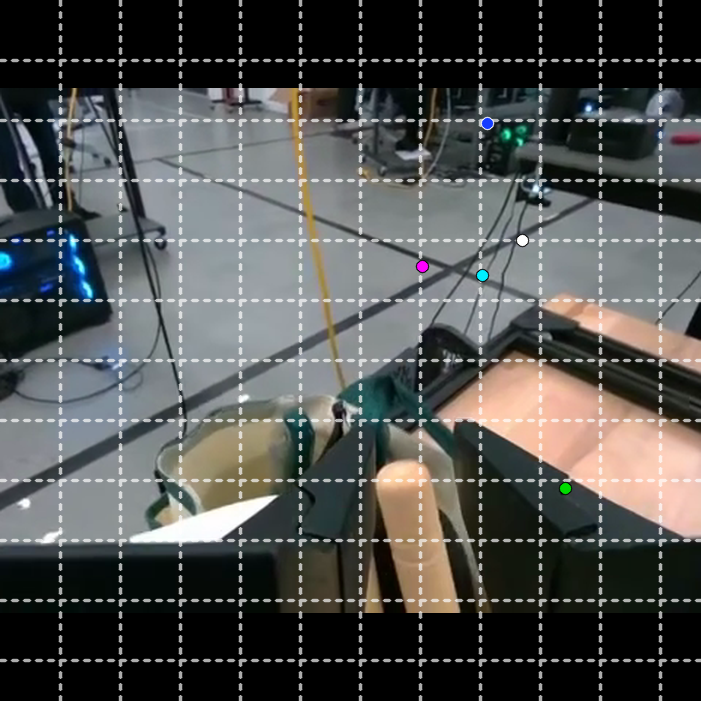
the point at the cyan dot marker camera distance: 8.8 ft.
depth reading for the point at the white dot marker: 10.0 ft.
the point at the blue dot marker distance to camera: 14.1 ft.
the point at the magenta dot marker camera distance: 9.1 ft.
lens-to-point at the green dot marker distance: 0.2 ft.
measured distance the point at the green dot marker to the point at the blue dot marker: 16.0 ft.
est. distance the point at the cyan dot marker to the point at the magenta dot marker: 1.1 ft.
